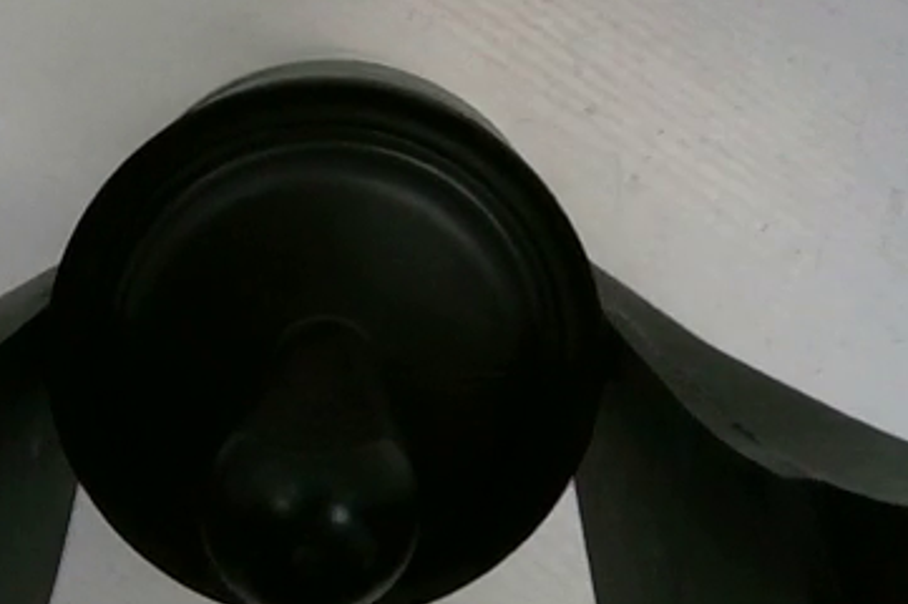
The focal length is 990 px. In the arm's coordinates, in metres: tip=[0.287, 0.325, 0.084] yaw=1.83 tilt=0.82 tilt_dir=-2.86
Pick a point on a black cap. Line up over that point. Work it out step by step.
Black cap: at (323, 335)
Spot straight below the gripper: (331, 283)
Offset right in the image ≈ 0.002 m
Offset up in the image ≈ 0.003 m
Image right, in the arm's axes = (cos(yaw), sin(yaw)) = (cos(1.83), sin(1.83)) = (-0.256, 0.967)
Image up, in the arm's axes = (-sin(yaw), cos(yaw)) = (-0.967, -0.256)
Move = offset right * image right + offset up * image up = 0.002 * (-0.256, 0.967) + 0.003 * (-0.967, -0.256) = (-0.003, 0.001) m
New position = tip + move = (0.287, 0.325) + (-0.003, 0.001) = (0.284, 0.326) m
Distance to move = sqrt((-0.003)^2 + 0.001^2) = 0.003 m
Lined up to begin with (within 0.02 m)? 0.003 < 0.02, so yes
